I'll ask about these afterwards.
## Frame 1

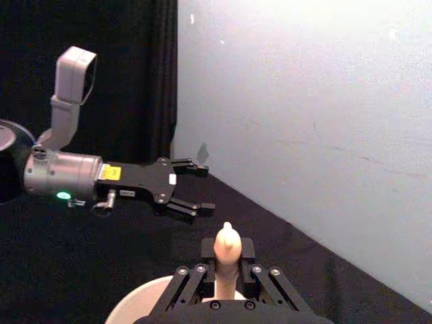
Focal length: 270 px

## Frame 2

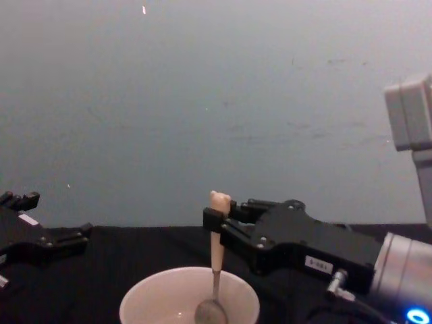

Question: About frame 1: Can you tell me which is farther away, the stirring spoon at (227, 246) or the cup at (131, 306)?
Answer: cup

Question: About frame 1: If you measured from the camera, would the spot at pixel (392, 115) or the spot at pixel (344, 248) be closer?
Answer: spot at pixel (392, 115)

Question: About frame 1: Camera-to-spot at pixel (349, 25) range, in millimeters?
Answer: 421

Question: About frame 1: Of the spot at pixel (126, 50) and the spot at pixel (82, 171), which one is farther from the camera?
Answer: spot at pixel (126, 50)

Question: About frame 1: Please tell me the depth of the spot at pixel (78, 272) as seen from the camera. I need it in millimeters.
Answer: 357

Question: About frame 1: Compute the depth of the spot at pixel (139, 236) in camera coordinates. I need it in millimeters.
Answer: 454

